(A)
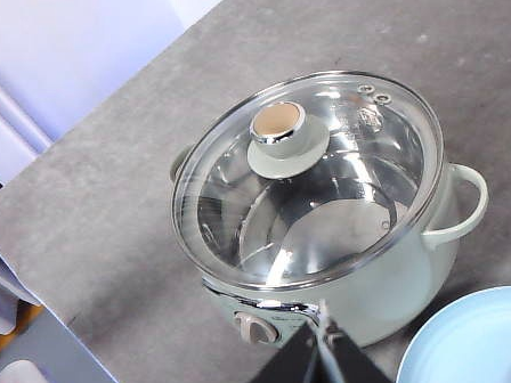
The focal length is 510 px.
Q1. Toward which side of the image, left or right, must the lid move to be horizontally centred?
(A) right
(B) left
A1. (B)

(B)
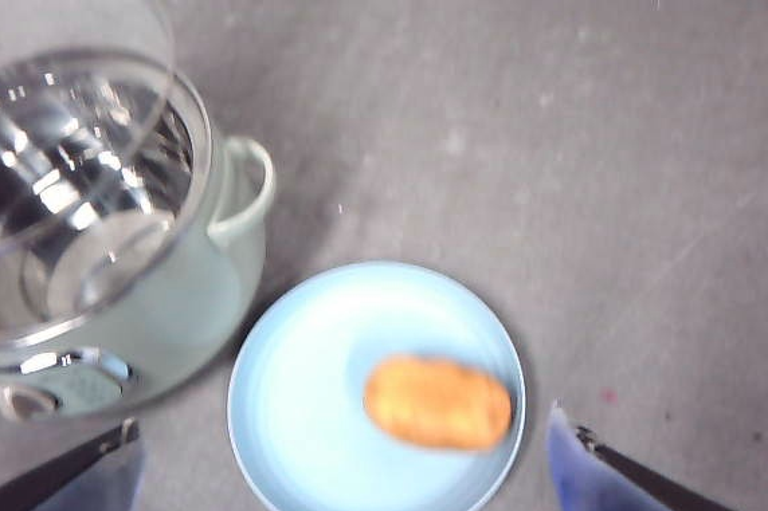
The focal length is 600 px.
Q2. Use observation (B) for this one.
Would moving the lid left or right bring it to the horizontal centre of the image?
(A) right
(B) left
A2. (A)

